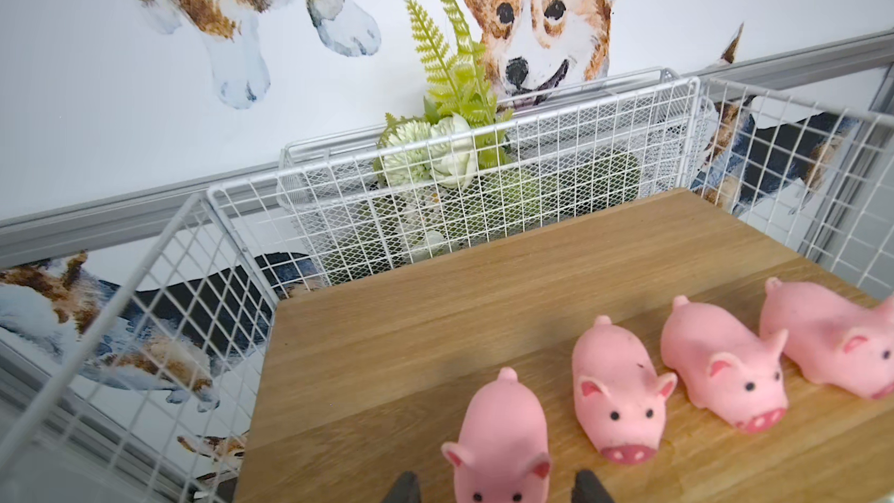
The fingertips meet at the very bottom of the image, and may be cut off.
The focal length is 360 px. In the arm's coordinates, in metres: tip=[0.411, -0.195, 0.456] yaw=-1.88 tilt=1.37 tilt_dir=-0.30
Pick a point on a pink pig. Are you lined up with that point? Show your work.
Pink pig: at (845, 350)
Where the gripper would land if it went straight down: (500, 496)
Error right in the picture ≈ 0.122 m
Error up in the picture ≈ 0.042 m
Picture right, in the arm's axes = (cos(yaw), sin(yaw)) = (cos(-1.88), sin(-1.88)) = (-0.304, -0.953)
Picture up, in the arm's axes = (-sin(yaw), cos(yaw)) = (0.953, -0.304)
Move = error right * picture right + error up * picture up = 0.122 * (-0.304, -0.953) + 0.042 * (0.953, -0.304) = (0.003, -0.129) m
Goal = tip + move = (0.411, -0.195) + (0.003, -0.129) = (0.414, -0.324) m
Distance to move = sqrt(0.003^2 + (-0.129)^2) = 0.129 m
Lined up (within 0.02 m)? 0.129 >= 0.02, so no
